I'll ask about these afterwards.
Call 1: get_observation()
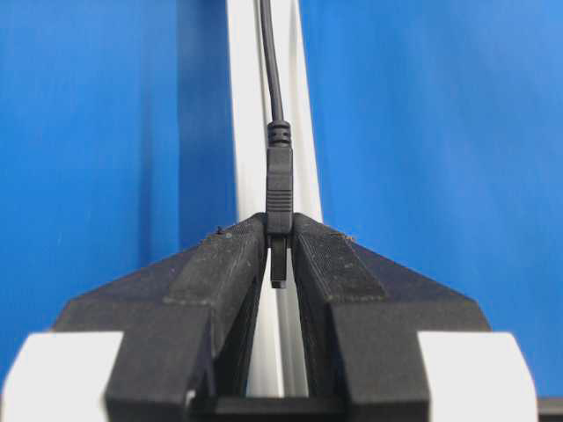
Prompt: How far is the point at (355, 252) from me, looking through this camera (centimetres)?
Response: 10.7

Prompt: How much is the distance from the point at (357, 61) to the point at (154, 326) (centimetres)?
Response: 20.3

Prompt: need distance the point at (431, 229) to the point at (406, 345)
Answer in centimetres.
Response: 15.3

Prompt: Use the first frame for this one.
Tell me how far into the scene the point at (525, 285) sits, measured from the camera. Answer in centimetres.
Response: 20.7

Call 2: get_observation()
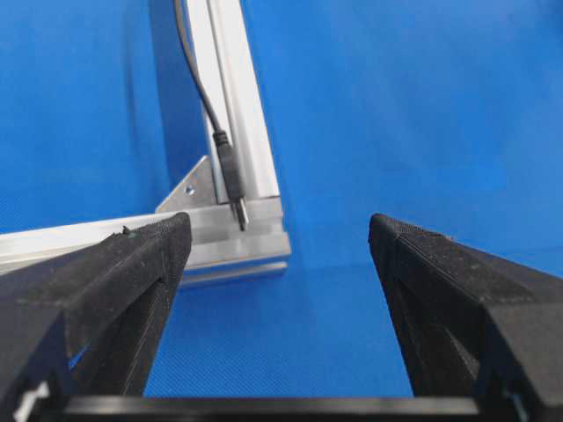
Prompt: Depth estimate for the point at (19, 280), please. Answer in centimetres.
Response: 9.2

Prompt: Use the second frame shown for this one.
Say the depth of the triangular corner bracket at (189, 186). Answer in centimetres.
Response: 25.9

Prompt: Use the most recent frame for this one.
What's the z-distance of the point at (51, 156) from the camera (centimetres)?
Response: 28.6

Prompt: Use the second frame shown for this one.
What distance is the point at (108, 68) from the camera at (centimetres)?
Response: 31.5

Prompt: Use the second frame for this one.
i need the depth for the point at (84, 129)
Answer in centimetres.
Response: 29.5

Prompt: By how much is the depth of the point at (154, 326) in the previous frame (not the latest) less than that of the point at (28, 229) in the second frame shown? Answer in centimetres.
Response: 19.6

